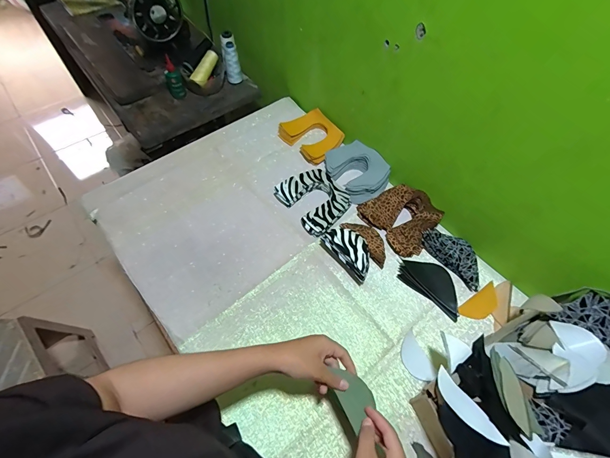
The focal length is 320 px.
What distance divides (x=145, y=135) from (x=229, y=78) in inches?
12.04

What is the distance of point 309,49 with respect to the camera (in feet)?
2.63

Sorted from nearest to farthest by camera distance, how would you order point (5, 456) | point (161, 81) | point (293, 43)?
point (5, 456)
point (293, 43)
point (161, 81)

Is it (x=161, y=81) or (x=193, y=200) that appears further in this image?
(x=161, y=81)

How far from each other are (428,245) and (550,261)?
21.1 cm

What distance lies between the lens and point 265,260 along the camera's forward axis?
678 millimetres

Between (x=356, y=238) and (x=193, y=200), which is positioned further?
(x=193, y=200)

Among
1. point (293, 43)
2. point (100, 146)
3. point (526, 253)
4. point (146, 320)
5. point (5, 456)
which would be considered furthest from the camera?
point (100, 146)

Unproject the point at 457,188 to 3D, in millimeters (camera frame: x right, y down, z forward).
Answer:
(327, -87, 683)

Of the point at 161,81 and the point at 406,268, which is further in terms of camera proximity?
the point at 161,81

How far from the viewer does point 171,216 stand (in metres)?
0.74

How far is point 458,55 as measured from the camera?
516 mm

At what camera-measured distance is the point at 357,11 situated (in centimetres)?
61.6

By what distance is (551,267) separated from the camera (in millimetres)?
580

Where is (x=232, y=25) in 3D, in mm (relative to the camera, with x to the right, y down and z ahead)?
(-230, -644, 1009)

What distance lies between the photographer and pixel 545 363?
504 mm

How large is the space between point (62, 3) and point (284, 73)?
2.958ft

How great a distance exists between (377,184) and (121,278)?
1214 mm

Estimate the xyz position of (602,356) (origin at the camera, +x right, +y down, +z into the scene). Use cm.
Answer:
(45.2, 19.3, 48.6)

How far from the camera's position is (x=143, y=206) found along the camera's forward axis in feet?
2.42

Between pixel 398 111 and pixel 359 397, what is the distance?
53.1 centimetres

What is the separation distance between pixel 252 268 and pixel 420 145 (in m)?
0.44

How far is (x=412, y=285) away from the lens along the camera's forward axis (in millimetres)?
655
